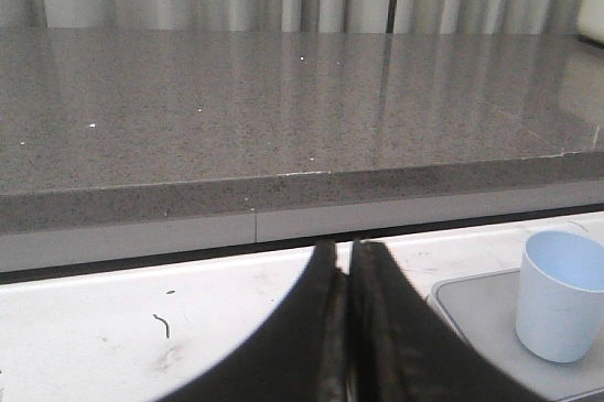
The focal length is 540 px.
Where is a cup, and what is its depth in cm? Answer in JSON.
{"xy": [564, 296], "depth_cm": 39.1}
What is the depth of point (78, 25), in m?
1.032
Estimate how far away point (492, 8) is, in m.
1.270
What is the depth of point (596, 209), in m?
0.744
